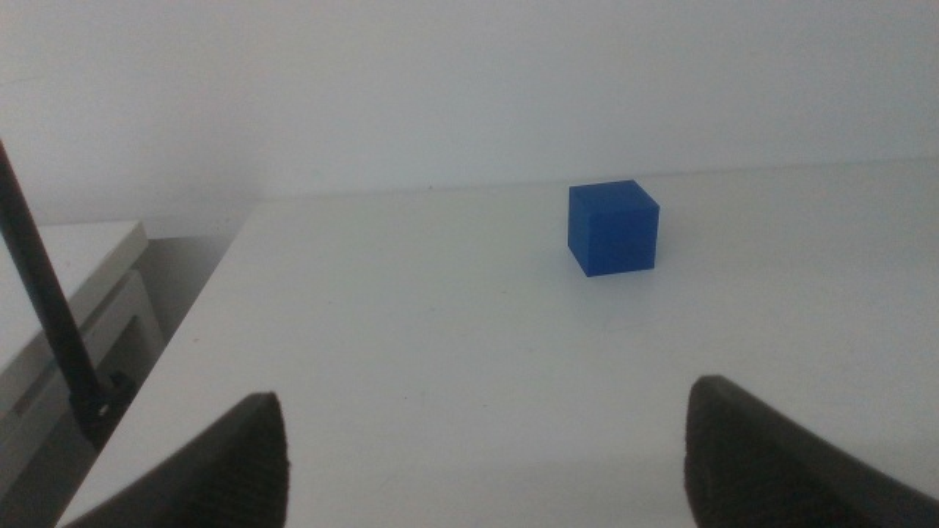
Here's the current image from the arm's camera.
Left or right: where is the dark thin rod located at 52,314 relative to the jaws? left
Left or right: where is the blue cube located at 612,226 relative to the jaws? right
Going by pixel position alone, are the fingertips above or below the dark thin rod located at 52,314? below
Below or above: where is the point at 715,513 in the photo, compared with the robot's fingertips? below
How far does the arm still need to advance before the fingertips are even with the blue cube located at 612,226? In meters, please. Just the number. 0.343
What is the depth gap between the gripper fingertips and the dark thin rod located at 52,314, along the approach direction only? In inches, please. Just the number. 12.1
